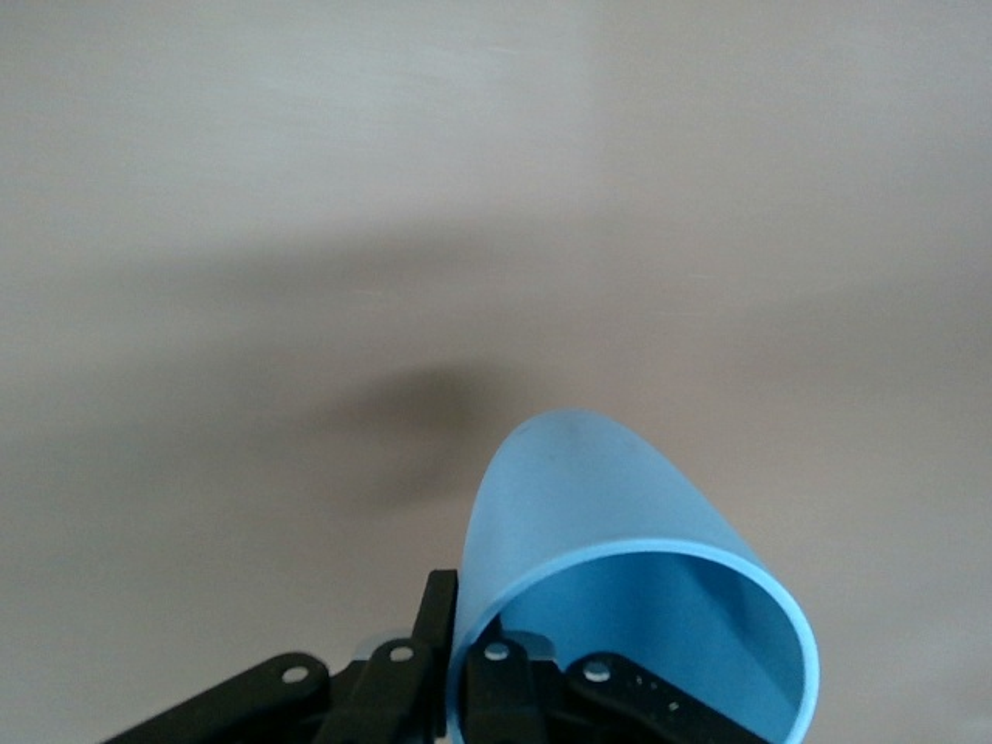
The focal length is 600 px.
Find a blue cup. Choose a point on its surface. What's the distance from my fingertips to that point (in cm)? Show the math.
Where the fingertips would meet: at (463, 605), depth: about 16.4 cm
Blue cup: at (597, 551), depth: about 13.3 cm
Forward = object depth - fingertip depth = 13.3 - 16.4 = -3.1 cm
Right of the fingertips: about 3.2 cm
Down from the fingertips: about -2.4 cm
Distance = sqrt(forward^2 + right^2 + down^2) = sqrt((-3.1)^2 + 3.2^2 + (-2.4)^2) = 5.1 cm
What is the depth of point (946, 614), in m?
0.545
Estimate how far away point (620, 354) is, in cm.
38.1
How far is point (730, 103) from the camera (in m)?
0.339
